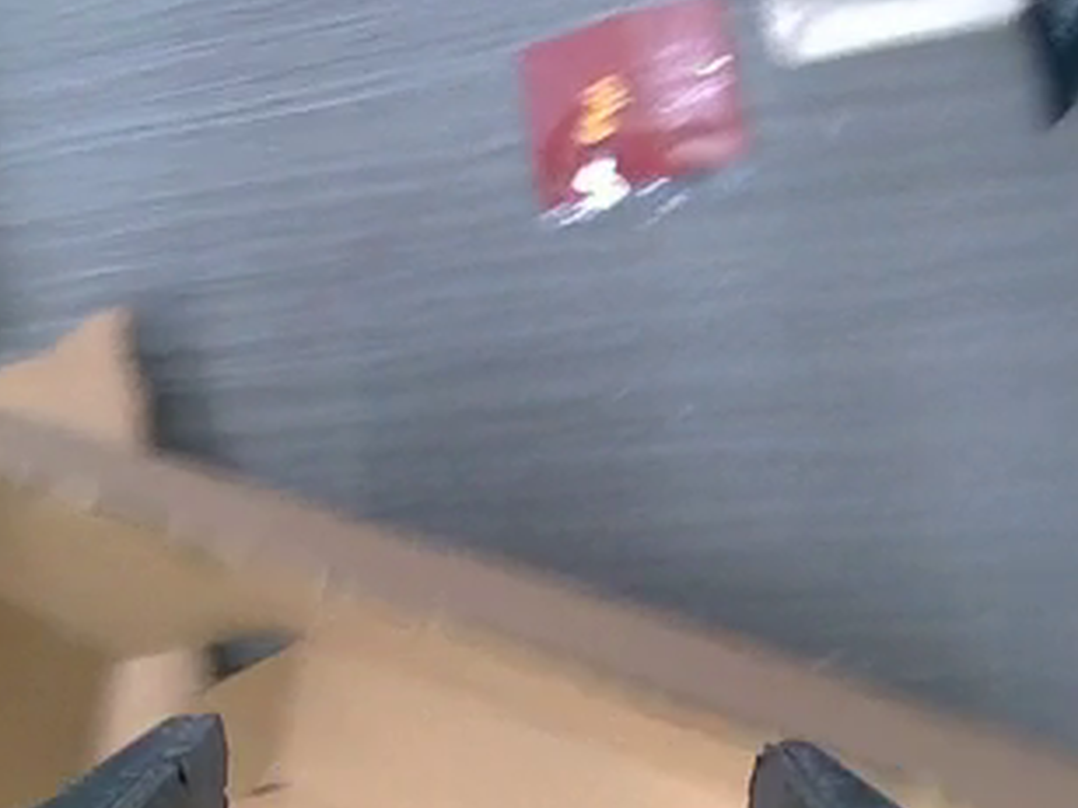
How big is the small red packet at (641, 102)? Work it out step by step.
Actual size ≈ 6.9 cm
Edge pixels: (533, 138), (736, 71)
Size in the image = sqrt((736 - 533)^2 + (138 - 71)^2) = 214 px
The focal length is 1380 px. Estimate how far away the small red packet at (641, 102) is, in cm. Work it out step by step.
Distance from the camera = focal length * actual size / size in the image = 1380 * 6.9 / 214 = 44.5 cm
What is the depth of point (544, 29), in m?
0.46
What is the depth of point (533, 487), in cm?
45.5
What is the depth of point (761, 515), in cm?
43.3
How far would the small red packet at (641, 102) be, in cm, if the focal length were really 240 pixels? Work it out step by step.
Distance from the camera = focal length * actual size / size in the image = 240 * 6.9 / 214 = 7.7 cm
